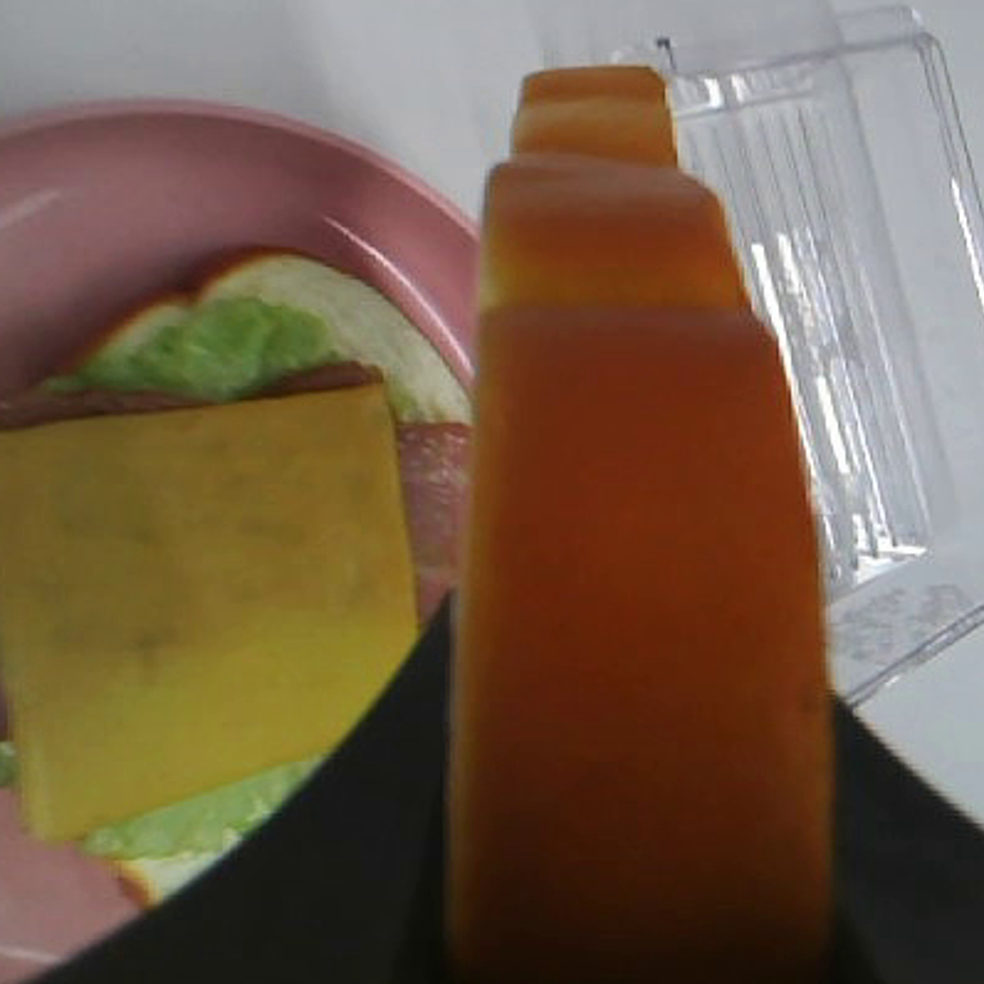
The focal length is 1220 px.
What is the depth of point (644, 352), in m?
0.073
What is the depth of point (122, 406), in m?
0.254
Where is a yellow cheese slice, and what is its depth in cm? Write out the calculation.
Pixel: (199, 567)
Endpoints: (177, 411), (227, 779)
Apparent span = √((227 - 177)² + (779 - 411)²) = 371 px
True span ≈ 7.6 cm
Distance = focal length × true span / apparent span = 1220 × 7.6 / 371 = 25.0 cm
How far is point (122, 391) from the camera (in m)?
0.257
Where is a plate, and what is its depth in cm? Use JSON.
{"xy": [18, 238], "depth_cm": 26.6}
